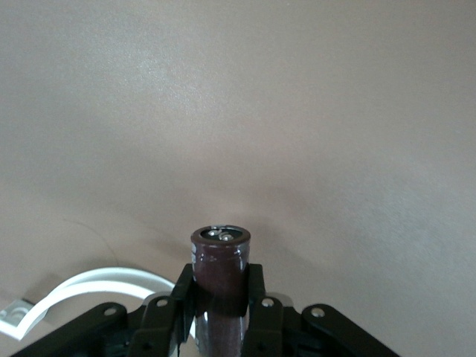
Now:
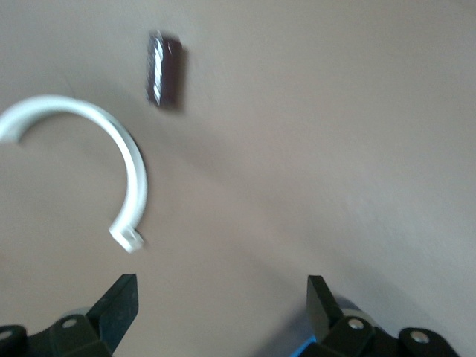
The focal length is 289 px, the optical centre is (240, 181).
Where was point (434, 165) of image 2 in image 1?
out of view
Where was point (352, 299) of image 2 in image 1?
out of view
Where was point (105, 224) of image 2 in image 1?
out of view
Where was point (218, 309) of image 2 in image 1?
out of view
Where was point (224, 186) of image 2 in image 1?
hidden
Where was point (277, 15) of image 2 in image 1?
[381, 130]
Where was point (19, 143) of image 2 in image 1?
[47, 318]
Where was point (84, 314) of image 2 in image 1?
on the gripper
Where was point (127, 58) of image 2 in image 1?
[181, 202]
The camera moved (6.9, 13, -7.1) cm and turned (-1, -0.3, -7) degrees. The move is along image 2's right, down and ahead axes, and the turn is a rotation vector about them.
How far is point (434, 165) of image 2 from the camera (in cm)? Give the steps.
Same point in image 1: out of view, so can't triangulate
Depth ≈ 28.4 cm
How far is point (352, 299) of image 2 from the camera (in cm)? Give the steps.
Same point in image 1: out of view, so can't triangulate
Depth ≈ 31.4 cm
